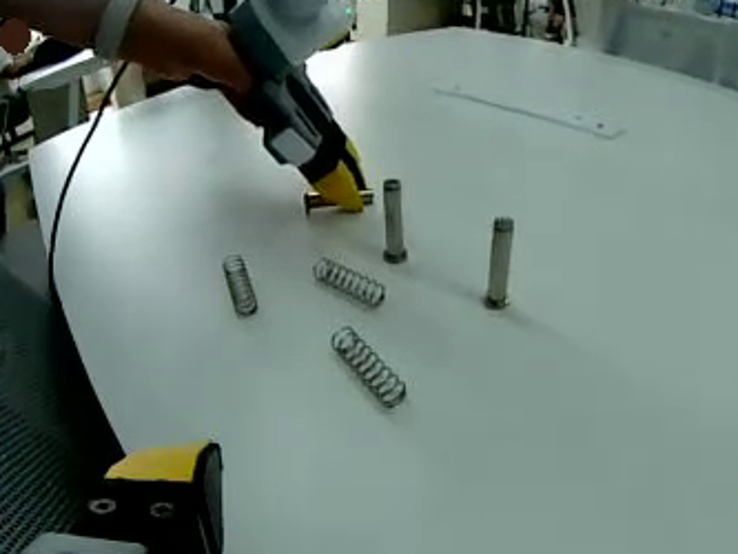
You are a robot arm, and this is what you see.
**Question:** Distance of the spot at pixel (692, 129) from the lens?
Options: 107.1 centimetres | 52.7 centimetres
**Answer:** 52.7 centimetres

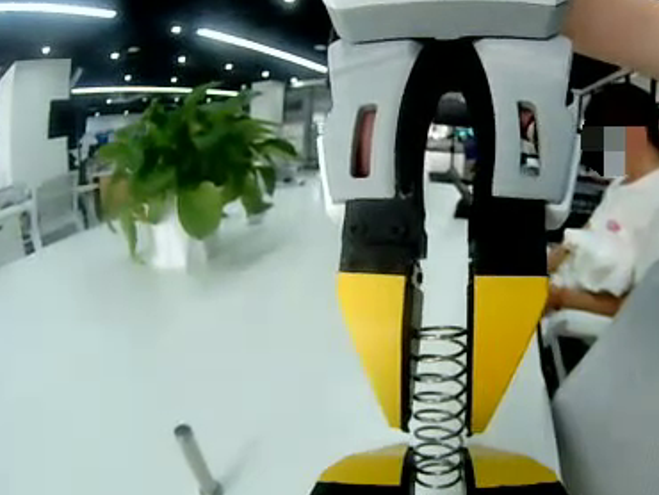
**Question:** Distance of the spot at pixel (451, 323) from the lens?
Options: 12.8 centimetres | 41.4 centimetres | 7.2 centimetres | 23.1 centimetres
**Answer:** 41.4 centimetres

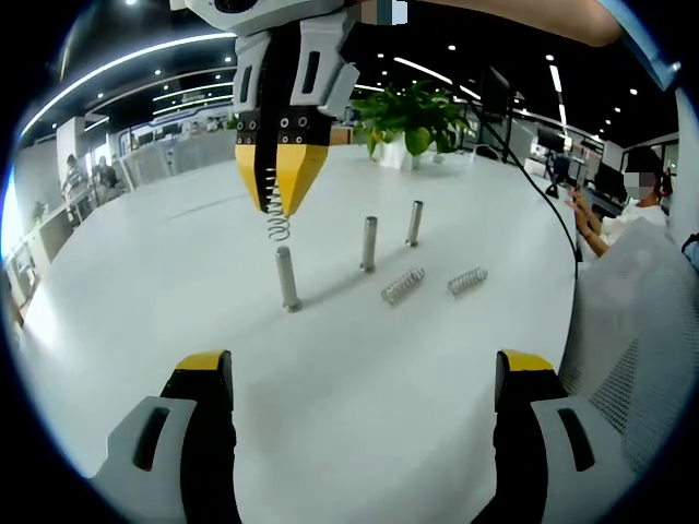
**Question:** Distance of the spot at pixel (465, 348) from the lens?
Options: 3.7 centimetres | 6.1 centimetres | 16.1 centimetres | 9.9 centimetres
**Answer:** 16.1 centimetres

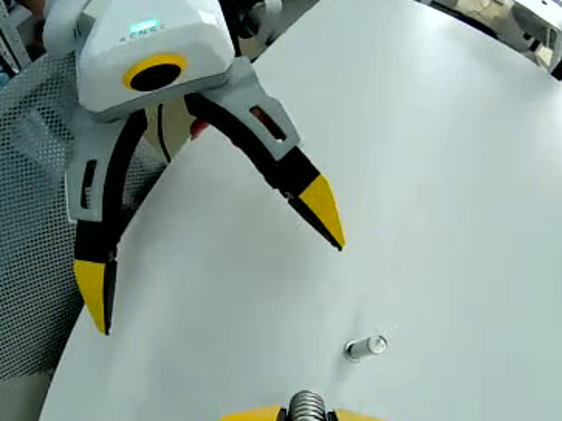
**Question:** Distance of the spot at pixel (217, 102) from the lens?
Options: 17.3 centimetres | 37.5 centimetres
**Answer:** 17.3 centimetres

